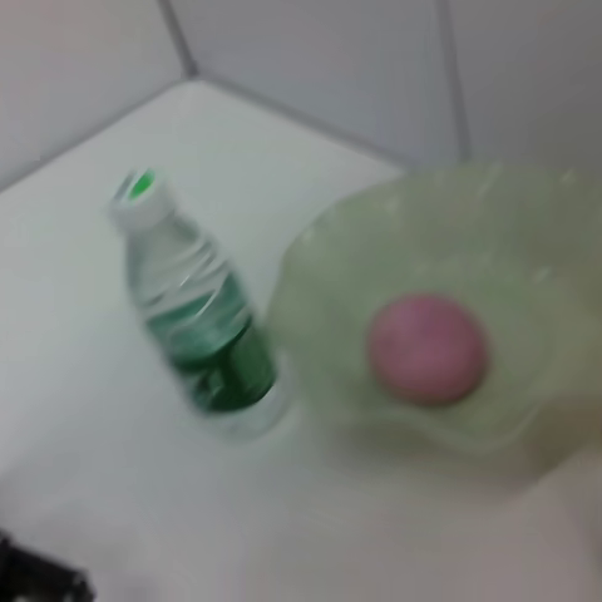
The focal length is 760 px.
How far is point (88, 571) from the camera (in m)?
0.427
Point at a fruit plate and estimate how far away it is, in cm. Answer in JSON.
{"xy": [502, 240], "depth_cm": 47.7}
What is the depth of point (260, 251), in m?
0.579
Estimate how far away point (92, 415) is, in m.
0.512
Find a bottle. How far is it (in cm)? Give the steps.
Pixel: (193, 321)
Endpoints: (144, 329), (240, 278)
Apparent span = sqrt((240 - 144)^2 + (329 - 278)^2) = 109 px
True span ≈ 5.7 cm
Depth = focal length * true span / apparent span = 760 * 5.7 / 109 = 39.7 cm
